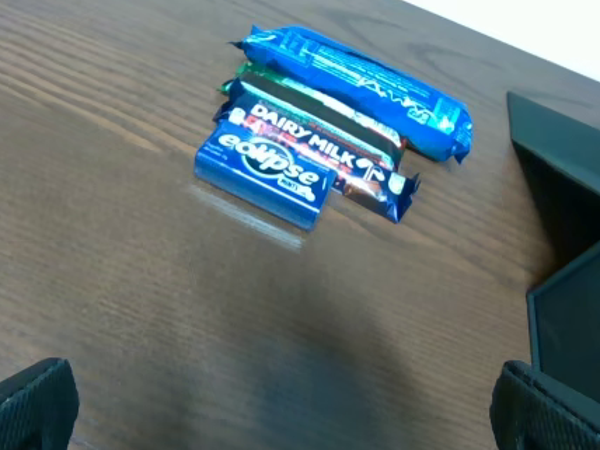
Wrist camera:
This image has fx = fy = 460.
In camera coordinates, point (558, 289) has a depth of 0.27 m.
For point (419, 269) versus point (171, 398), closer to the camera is point (171, 398).
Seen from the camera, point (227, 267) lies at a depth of 0.24 m.
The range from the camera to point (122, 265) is 0.22 m.
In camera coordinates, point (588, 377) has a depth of 0.23 m.
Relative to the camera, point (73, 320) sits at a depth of 0.20 m.
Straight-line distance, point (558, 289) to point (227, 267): 0.19 m.
